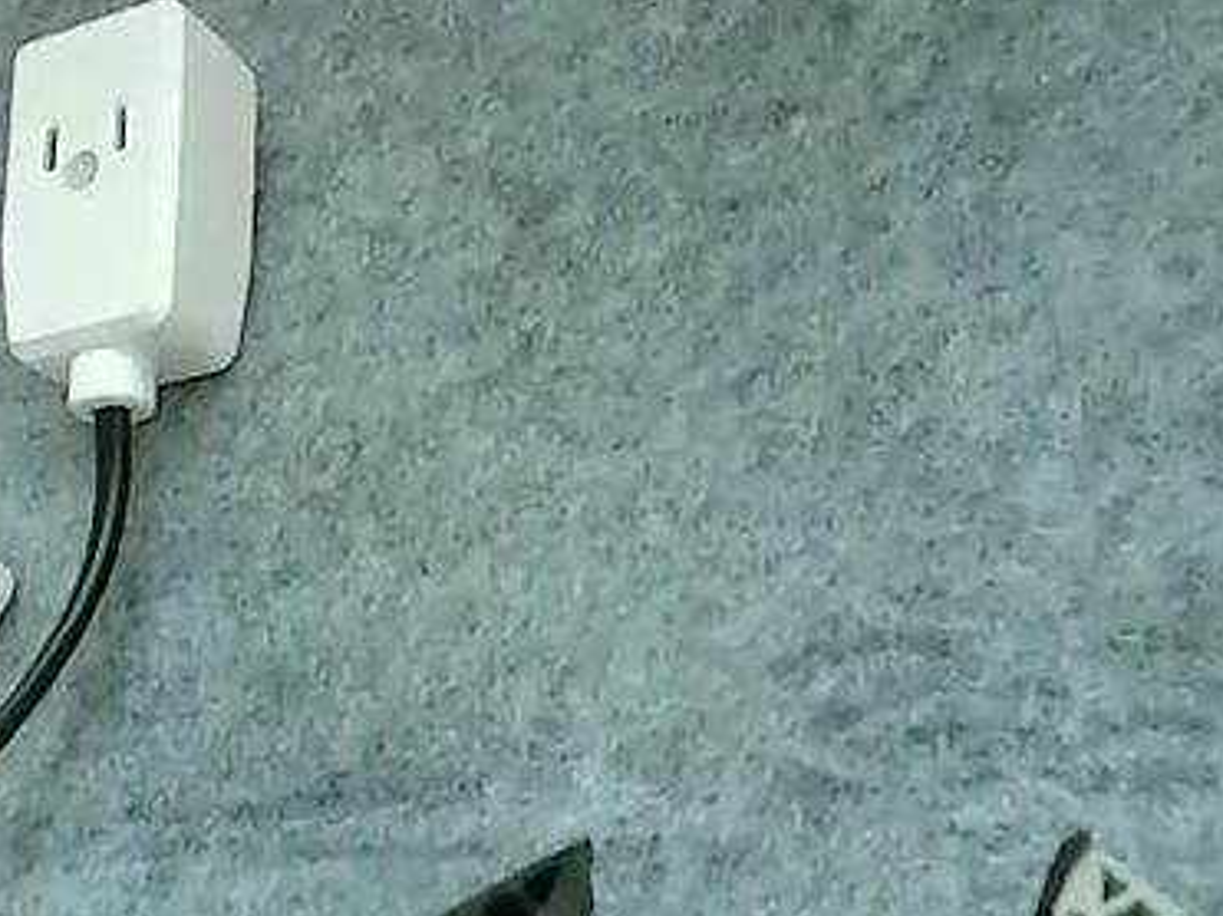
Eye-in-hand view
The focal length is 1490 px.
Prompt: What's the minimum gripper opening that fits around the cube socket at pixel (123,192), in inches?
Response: It measures about 1.3 inches.

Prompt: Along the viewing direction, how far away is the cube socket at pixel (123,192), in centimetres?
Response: The camera is 19.7 centimetres from the cube socket at pixel (123,192).

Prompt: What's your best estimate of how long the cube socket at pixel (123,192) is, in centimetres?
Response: About 5.7 centimetres.

